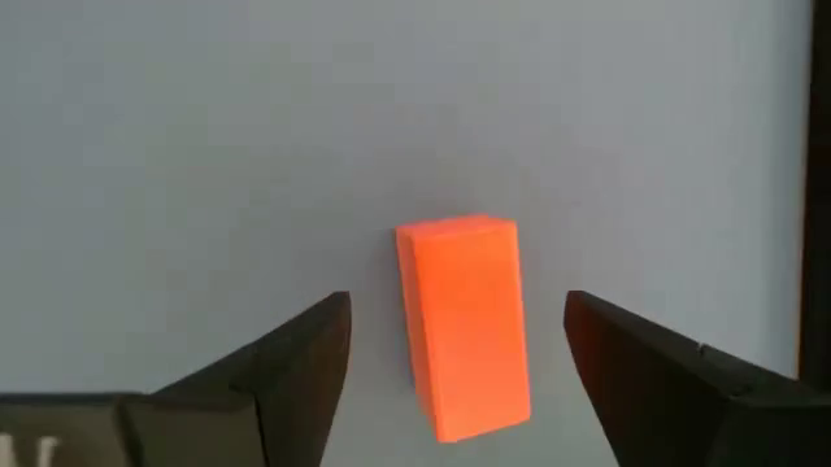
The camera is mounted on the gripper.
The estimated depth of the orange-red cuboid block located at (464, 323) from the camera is 4.6 inches.
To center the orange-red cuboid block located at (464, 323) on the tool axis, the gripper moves 0.1 inches right and 0.3 inches down.
